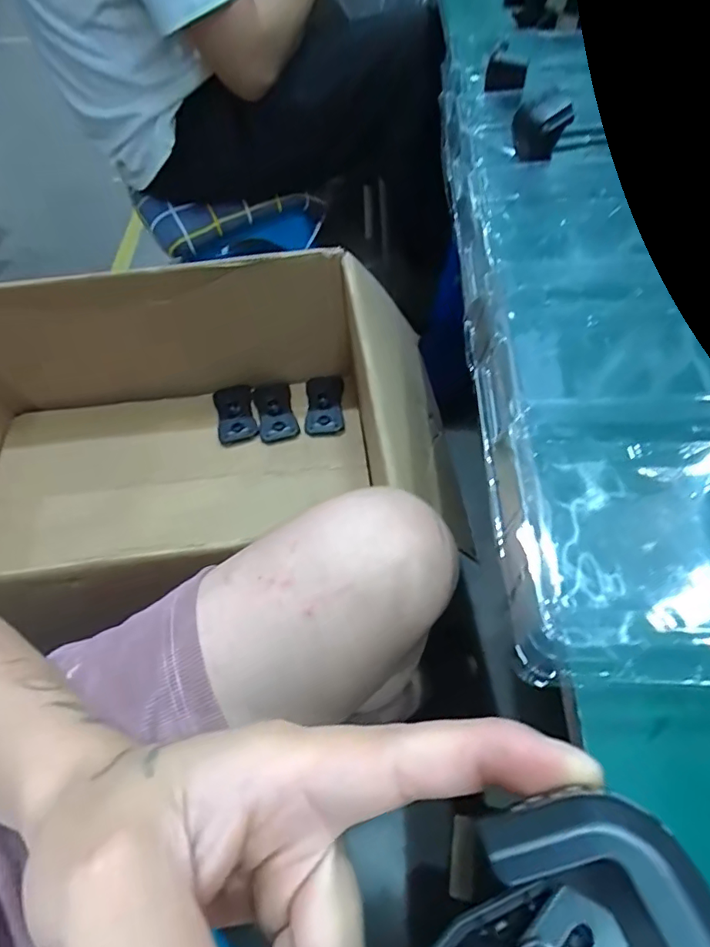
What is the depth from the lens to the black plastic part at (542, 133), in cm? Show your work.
Edge pixels: (512, 120), (573, 120)
Physical span parallel to the image plane ≈ 4.2 cm
Span in the image = 573 - 512 = 61 px
Focal length ≈ 510 px
Depth = focal length · physical span / span in the image = 510 · 4.2 / 61 = 35.1 cm
